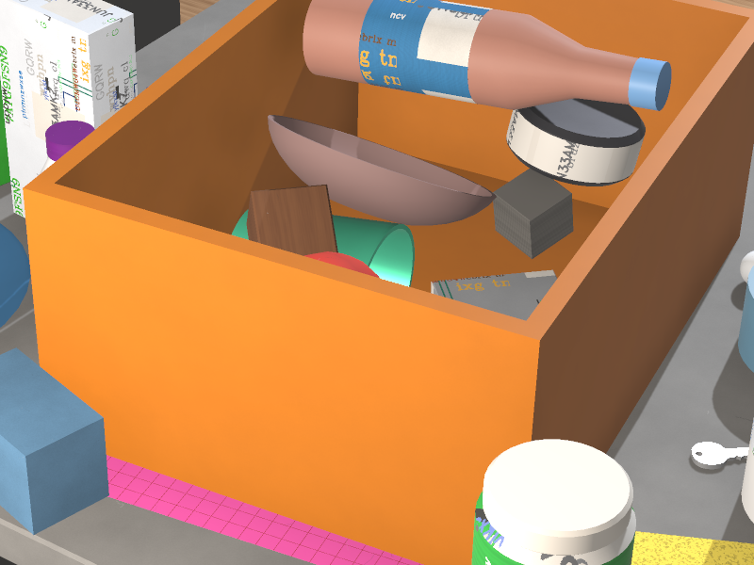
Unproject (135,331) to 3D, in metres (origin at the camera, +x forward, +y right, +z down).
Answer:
(1.059, -0.132, 0.027)

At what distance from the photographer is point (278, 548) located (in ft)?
3.476

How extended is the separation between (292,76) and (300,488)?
0.337m

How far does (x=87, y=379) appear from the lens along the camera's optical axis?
1.097 m

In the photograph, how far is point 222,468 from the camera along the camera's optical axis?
3.556ft

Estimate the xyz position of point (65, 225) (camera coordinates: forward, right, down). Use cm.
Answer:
(104.1, -16.8, -3.1)

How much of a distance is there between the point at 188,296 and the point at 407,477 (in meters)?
0.151

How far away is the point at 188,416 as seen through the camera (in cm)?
107.5

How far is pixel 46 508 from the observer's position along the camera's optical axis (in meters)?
1.062

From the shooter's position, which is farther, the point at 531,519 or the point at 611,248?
the point at 611,248

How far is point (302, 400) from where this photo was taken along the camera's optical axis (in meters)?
1.029

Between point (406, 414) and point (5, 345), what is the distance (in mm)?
325

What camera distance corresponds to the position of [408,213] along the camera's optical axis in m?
1.155

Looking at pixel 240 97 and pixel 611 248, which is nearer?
pixel 611 248

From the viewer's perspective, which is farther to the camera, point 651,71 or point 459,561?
point 651,71

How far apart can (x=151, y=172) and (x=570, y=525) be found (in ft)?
1.269

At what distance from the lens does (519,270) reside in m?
1.285
